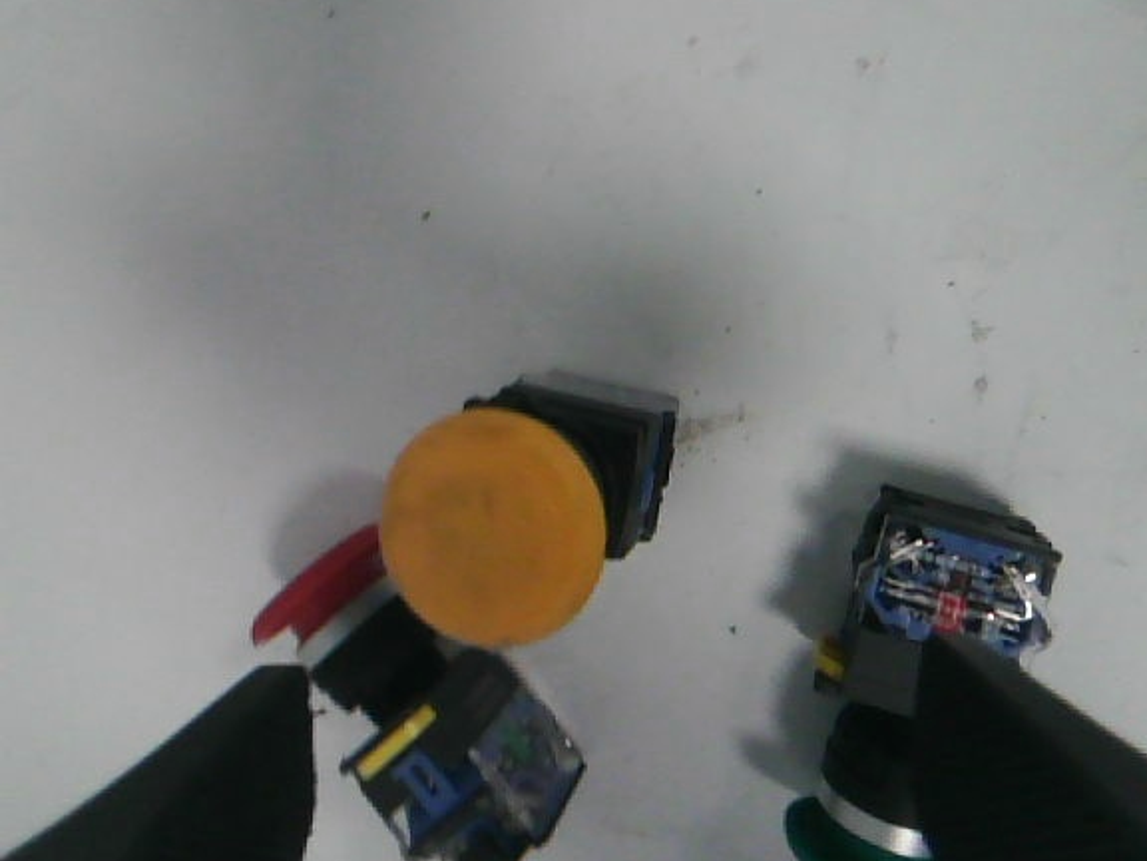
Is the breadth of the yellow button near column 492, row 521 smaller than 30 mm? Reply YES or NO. NO.
